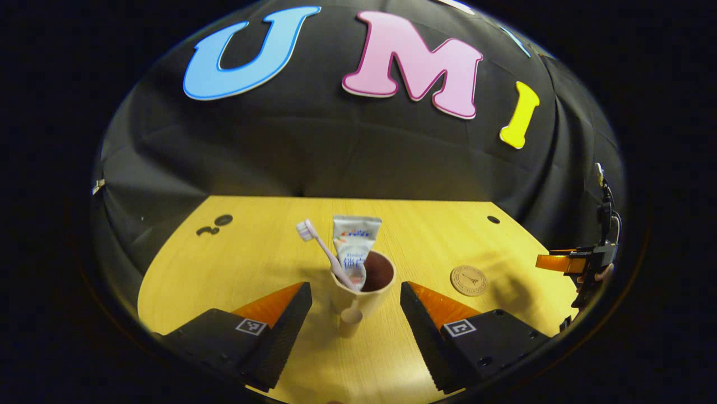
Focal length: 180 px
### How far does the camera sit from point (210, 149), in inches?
About 12.1 in.

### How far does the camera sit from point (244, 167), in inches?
About 14.8 in.

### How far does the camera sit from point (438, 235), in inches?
About 15.9 in.

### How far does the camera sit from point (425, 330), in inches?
About 2.9 in.

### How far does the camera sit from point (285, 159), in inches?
About 15.1 in.

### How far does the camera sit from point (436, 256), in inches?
About 13.3 in.

